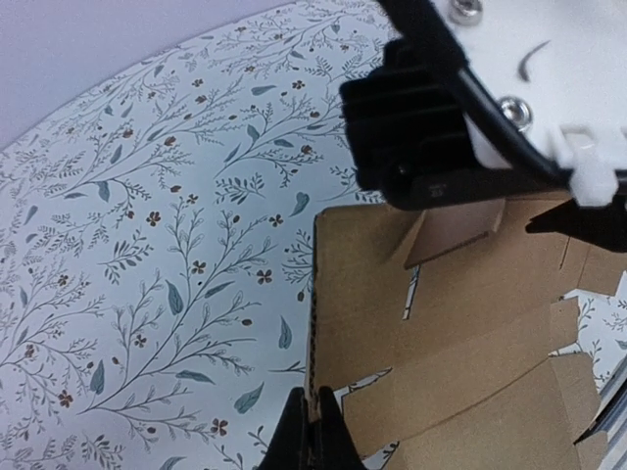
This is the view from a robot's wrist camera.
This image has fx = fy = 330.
Q: What's the depth to the spot at column 240, row 98 in inches? Roughly is fine.
A: 15 in
Q: how far between the spot at column 336, row 56 and the spot at column 172, row 24
[inches] Roughly is fine.
A: 11 in
Q: Give the depth of the spot at column 163, row 99 relative to the camera. [inches] Roughly is fine.
A: 16 in
Q: What's the range from the camera to the spot at column 383, row 263 in inches? Roughly is fine.
A: 6 in
